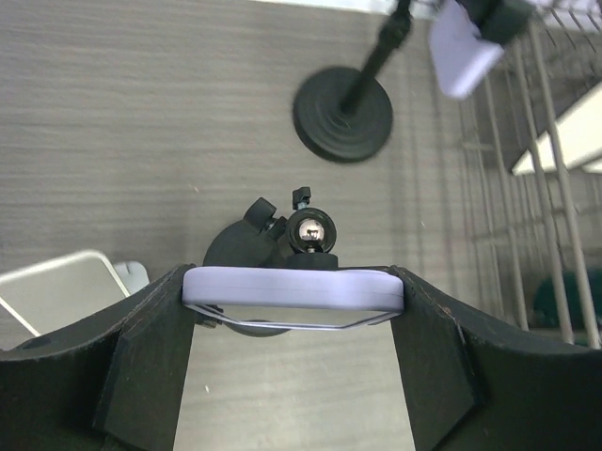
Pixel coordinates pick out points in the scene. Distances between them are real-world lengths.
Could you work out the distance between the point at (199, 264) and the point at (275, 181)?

0.111 m

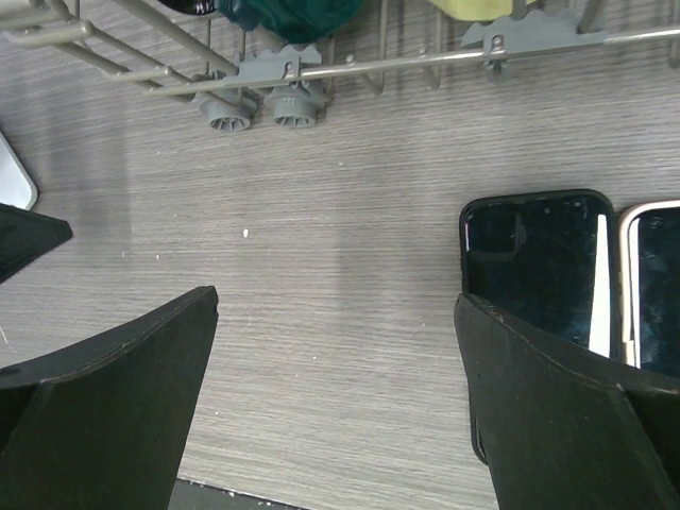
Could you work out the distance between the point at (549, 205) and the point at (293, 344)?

0.176 m

